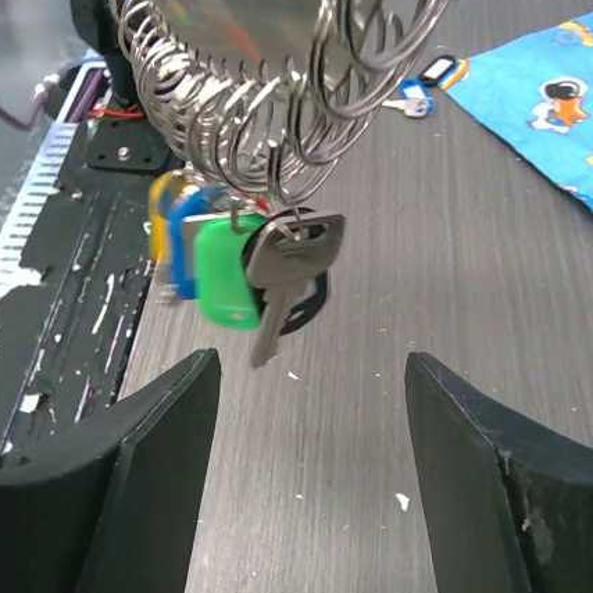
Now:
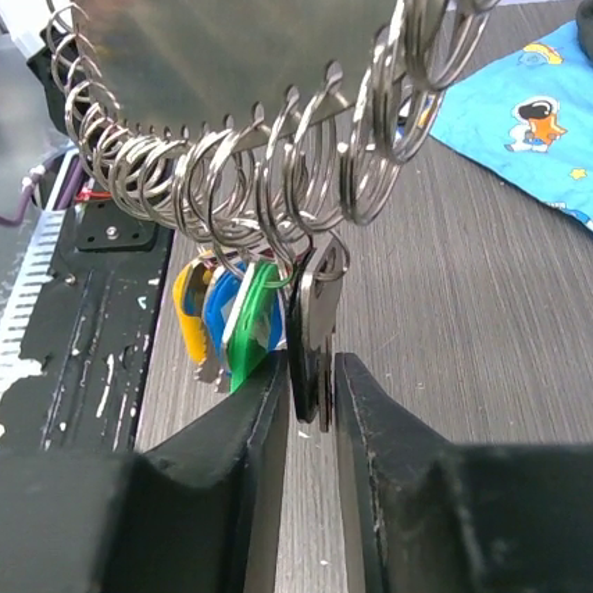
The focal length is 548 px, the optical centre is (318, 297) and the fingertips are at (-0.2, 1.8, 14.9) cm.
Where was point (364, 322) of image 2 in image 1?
[365, 276]
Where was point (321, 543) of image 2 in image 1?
[299, 479]
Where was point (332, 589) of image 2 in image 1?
[304, 521]
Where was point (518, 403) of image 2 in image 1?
[503, 373]
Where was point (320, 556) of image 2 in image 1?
[296, 490]
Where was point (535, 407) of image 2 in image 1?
[518, 379]
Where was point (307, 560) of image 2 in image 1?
[284, 492]
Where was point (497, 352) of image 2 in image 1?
[490, 322]
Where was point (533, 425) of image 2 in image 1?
[514, 395]
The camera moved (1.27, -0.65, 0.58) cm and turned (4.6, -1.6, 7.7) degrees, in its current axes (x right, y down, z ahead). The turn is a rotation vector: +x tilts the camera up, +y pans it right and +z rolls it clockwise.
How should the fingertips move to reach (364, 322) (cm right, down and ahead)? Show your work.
Match in image 1: (365, 276)
Lens distortion: small
Without the rotation = (365, 276) rotated by (-4.6, 1.6, -7.7) degrees = (380, 313)
Disparity in x = 380 - 364 = 16 px
Pixels from centre = 380 - 318 = 62 px
Depth = (focal length · move right - pixels from centre · move ahead) / disparity = (548 · 1.27 - 62 · 0.58) / 16 = (695.96 - 35.96) / 16 = 660 / 16 = 41.2 cm
Right of the camera = (x - centre x) · depth / focal length = (364 - 318) · 41.2 / 548 = 3.5 cm
Down from the camera = (y - centre y) · depth / focal length = (322 - 297) · 41.2 / 548 = 1.9 cm
From the fingertips = (right, down, depth) - fingertips = (3.5, 1.9, 41.2) - (-0.2, 1.8, 14.9) = (3.7, 0.1, 26.3) cm
Is that point where the fingertips would close? no
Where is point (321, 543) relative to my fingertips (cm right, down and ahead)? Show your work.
Match in image 1: (299, 479)
Lens distortion: small
Without the rotation = (299, 479) rotated by (-4.6, 1.6, -7.7) degrees = (342, 529)
Disparity in x = 342 - 321 = 21 px
Pixels from centre = 342 - 318 = 24 px
Depth = (focal length · move right - pixels from centre · move ahead) / disparity = (548 · 1.27 - 24 · 0.58) / 21 = (695.96 - 13.92) / 21 = 682.04 / 21 = 32.5 cm
Right of the camera = (x - centre x) · depth / focal length = (321 - 318) · 32.5 / 548 = 0.2 cm
Down from the camera = (y - centre y) · depth / focal length = (543 - 297) · 32.5 / 548 = 14.6 cm
From the fingertips = (right, down, depth) - fingertips = (0.2, 14.6, 32.5) - (-0.2, 1.8, 14.9) = (0.4, 12.8, 17.6) cm
Is that point where the fingertips would close? no
